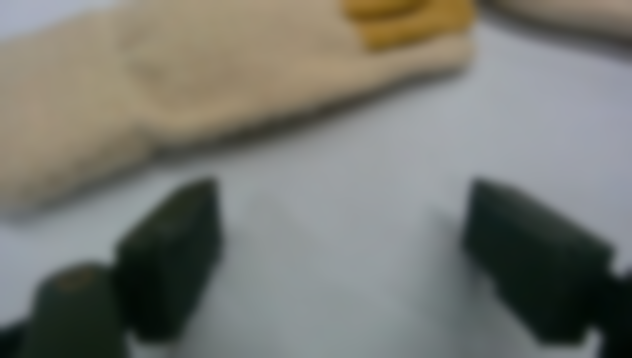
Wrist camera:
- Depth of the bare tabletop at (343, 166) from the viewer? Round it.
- About 12 cm.
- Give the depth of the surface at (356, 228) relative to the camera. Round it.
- About 11 cm.
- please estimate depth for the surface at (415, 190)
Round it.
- About 12 cm.
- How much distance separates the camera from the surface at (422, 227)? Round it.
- About 11 cm.
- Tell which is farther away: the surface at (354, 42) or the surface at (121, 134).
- The surface at (354, 42).
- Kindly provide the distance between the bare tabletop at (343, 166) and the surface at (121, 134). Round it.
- About 7 cm.
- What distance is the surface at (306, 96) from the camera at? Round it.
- About 11 cm.
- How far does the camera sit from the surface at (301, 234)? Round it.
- About 11 cm.
